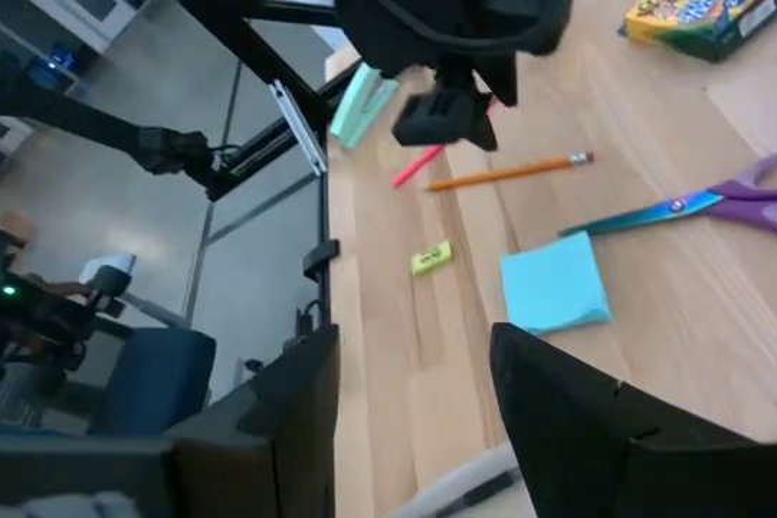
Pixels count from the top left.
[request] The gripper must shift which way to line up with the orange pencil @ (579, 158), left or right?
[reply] Right.
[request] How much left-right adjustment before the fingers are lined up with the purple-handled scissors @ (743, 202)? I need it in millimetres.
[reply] 256mm to the right.
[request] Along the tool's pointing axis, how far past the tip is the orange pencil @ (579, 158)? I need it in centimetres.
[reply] About 34.4cm.
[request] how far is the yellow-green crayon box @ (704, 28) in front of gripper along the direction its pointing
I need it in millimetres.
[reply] About 336mm.
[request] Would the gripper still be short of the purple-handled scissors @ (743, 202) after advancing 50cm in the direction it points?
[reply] No.
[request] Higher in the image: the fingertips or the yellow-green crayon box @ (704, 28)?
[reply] The yellow-green crayon box @ (704, 28).
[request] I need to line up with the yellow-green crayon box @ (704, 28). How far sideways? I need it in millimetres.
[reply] 270mm to the right.
